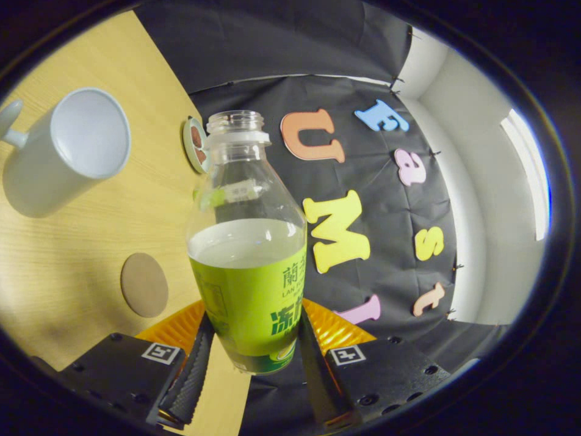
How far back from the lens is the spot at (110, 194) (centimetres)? Estimated at 17.1 centimeters.
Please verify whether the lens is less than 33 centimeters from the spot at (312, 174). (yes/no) No.
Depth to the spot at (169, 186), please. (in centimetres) The depth is 34.2 centimeters.
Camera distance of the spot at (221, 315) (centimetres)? Estimated at 8.9 centimeters.
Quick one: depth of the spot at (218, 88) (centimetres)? Approximately 76.3 centimeters.
